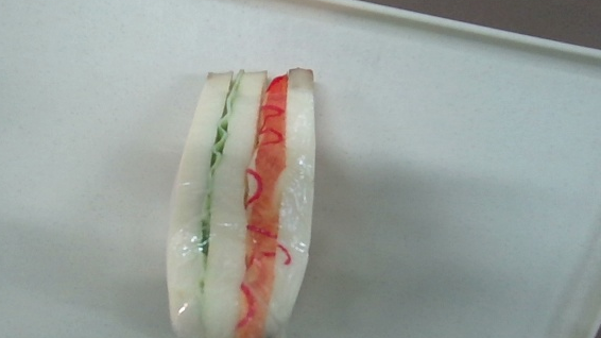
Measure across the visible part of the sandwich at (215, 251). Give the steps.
True span ≈ 4.4 cm
Opposite edges: (166, 247), (308, 259)
Span in the image = sqrt((308 - 166)^2 + (259 - 247)^2) = 143 px
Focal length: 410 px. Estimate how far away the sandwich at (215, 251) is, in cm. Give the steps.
Depth = focal length * true span / span in the image = 410 * 4.4 / 143 = 12.6 cm
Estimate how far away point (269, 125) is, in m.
0.144
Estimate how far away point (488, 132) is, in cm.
20.3
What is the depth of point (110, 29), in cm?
19.7
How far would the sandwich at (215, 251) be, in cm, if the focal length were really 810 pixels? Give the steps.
Depth = focal length * true span / span in the image = 810 * 4.4 / 143 = 24.9 cm
